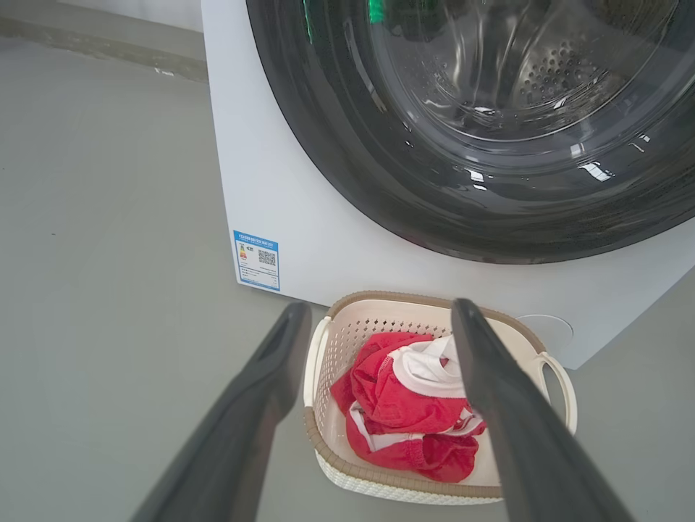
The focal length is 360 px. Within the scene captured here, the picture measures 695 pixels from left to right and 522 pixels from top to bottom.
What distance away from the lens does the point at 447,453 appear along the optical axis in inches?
16.06

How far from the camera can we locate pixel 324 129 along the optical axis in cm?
34.2

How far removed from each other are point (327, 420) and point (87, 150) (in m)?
0.824

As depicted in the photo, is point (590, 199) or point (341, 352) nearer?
point (590, 199)

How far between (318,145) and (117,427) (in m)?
0.428

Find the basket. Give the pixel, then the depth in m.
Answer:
(380,478), 0.318 m

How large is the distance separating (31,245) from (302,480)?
60.9 cm

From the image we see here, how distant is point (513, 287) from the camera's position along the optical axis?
0.465m

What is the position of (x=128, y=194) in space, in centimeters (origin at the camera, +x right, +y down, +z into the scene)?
(-45.0, -13.8, 76.0)

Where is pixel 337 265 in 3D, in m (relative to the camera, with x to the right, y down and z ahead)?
(-0.013, 0.007, 0.522)

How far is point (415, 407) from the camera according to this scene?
0.406 meters

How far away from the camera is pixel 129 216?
28.26 inches

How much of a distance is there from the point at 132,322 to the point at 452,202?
504 mm

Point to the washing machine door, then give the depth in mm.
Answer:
[365,167], 360 mm

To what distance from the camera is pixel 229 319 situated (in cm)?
58.4

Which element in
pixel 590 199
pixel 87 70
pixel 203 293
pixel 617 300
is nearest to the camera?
pixel 590 199

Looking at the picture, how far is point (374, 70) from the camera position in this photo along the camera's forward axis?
33.6cm

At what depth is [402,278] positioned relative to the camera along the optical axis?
507 mm

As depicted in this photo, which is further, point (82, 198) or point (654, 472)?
point (82, 198)
